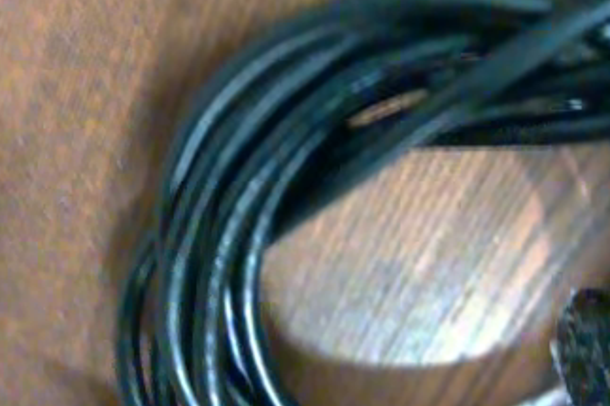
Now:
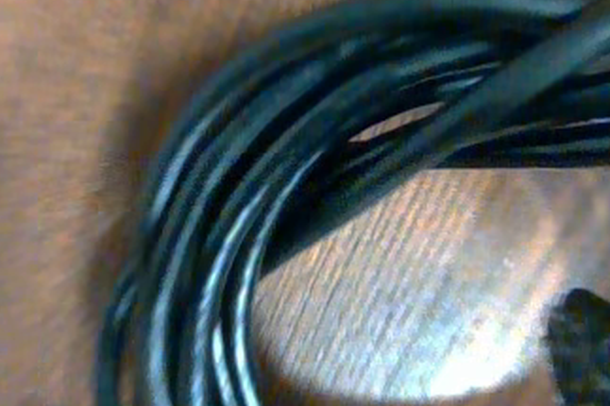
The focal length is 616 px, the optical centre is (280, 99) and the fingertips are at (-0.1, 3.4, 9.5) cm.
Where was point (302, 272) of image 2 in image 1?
[307, 243]
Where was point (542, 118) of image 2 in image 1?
[517, 104]
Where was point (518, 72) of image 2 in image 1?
[500, 60]
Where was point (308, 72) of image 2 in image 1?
[313, 60]
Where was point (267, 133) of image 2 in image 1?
[275, 114]
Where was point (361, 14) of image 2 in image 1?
[362, 8]
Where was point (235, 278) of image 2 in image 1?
[245, 247]
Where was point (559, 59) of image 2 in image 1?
[531, 52]
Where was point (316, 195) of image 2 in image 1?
[317, 171]
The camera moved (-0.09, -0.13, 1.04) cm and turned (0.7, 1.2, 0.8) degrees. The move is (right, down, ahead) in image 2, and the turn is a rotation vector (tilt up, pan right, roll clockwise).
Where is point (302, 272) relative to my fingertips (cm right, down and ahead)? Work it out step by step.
Match in image 1: (307, 243)
Lens distortion: small
Without the rotation = (307, 243) rotated by (-0.7, -1.2, -0.8) degrees = (296, 251)
Parallax in y = 251 - 272 = -21 px
Pixels from centre = 251 - 99 = 152 px
Depth = (focal length * move down - pixels from centre * move ahead) / parallax = (616 * (-0.13) - 152 * 1.04) / (-21) = (-80.08 - 158.08) / (-21) = -238.16 / (-21) = 11.3 cm
Right of the camera = (x - centre x) * depth / focal length = (302 - 280) * 11.3 / 616 = 0.4 cm
Down from the camera = (y - centre y) * depth / focal length = (272 - 99) * 11.3 / 616 = 3.2 cm
From the fingertips = (right, down, depth) - fingertips = (0.4, 3.2, 11.3) - (-0.1, 3.4, 9.5) = (0.5, -0.2, 1.8) cm
If I closed now, would that point be between the fingertips? no
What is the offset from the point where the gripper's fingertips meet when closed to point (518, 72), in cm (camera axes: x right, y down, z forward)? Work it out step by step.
Match in image 1: (500, 60)
Lens distortion: small
Without the rotation = (500, 60) rotated by (-0.7, -1.2, -0.8) degrees = (485, 65)
Parallax in x = 485 - 518 = -33 px
Pixels from centre = 485 - 280 = 205 px
Depth = (focal length * move right - pixels from centre * move ahead) / parallax = (616 * (-0.09) - 205 * 1.04) / (-33) = (-55.44 - 213.2) / (-33) = -268.64 / (-33) = 8.1 cm
Right of the camera = (x - centre x) * depth / focal length = (518 - 280) * 8.1 / 616 = 3.1 cm
Down from the camera = (y - centre y) * depth / focal length = (72 - 99) * 8.1 / 616 = -0.4 cm
From the fingertips = (right, down, depth) - fingertips = (3.1, -0.4, 8.1) - (-0.1, 3.4, 9.5) = (3.2, -3.8, -1.4) cm
If I closed now, would that point be between the fingertips? no
